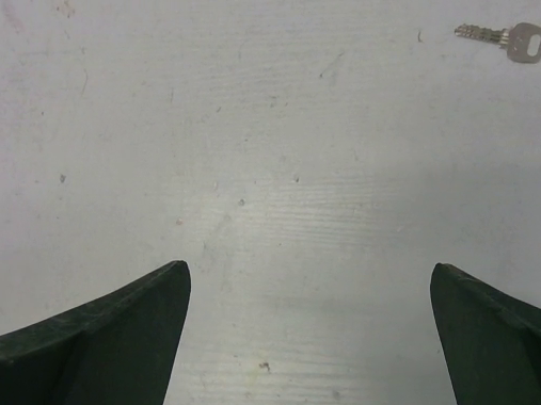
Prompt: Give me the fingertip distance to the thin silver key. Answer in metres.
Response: 0.206 m.

